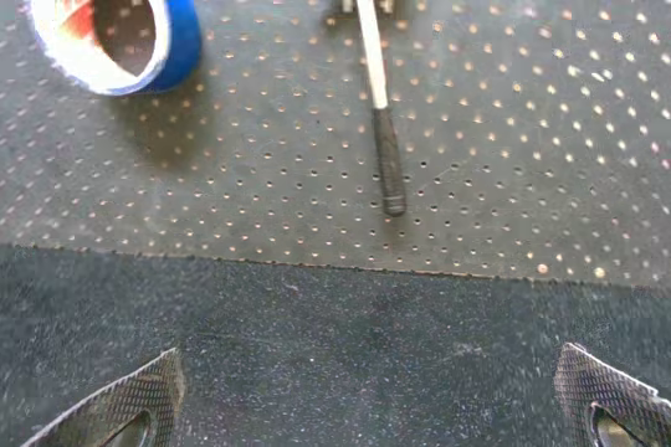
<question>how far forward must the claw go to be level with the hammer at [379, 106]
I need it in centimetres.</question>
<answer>24.4 centimetres ahead.</answer>
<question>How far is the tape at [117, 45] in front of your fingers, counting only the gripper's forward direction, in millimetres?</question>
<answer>About 261 millimetres.</answer>
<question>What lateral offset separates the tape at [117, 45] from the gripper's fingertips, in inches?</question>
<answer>7.8 inches left, roughly.</answer>
